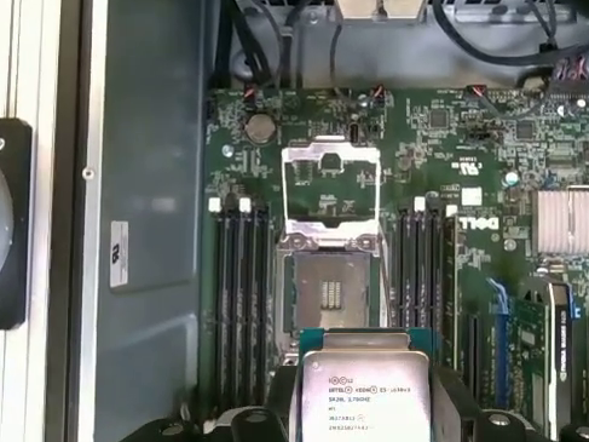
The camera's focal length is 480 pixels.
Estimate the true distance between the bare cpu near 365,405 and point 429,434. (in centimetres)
approximately 2.3 centimetres
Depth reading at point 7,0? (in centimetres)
approximately 39.4 centimetres
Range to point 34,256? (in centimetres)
approximately 37.7 centimetres
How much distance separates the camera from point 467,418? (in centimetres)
approximately 11.1 centimetres
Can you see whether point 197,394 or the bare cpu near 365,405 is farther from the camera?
point 197,394
